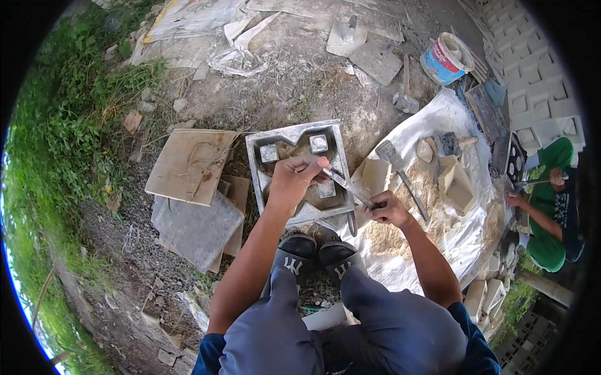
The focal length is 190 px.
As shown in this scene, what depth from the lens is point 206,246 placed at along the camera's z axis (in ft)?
1.710

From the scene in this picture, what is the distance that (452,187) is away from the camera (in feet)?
1.802

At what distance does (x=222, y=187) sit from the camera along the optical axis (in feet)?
1.720

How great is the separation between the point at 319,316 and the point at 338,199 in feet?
1.321

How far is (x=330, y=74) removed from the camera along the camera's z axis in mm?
550

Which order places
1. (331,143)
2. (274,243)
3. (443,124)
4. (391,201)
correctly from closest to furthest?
(274,243)
(391,201)
(331,143)
(443,124)

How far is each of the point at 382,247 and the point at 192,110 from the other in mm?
819

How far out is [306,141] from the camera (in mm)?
502

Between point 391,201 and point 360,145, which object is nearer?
point 391,201

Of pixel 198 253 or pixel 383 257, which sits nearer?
pixel 198 253

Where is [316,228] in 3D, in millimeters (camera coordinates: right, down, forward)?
(62, 107, 597)

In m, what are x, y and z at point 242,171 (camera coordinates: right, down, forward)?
(-0.170, -0.072, 0.586)

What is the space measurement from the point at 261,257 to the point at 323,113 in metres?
0.470

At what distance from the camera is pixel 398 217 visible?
0.403 m

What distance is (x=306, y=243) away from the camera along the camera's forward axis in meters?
0.568

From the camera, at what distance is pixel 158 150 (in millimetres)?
576

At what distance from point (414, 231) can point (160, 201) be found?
0.749 meters

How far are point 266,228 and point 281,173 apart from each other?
9.9 centimetres

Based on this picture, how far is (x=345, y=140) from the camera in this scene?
58.0 cm

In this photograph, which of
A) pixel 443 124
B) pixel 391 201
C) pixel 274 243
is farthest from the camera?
pixel 443 124

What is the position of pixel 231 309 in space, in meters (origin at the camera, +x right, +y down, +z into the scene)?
(-0.115, 0.203, 0.282)

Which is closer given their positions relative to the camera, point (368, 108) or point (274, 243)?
point (274, 243)

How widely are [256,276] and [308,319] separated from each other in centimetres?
37.9
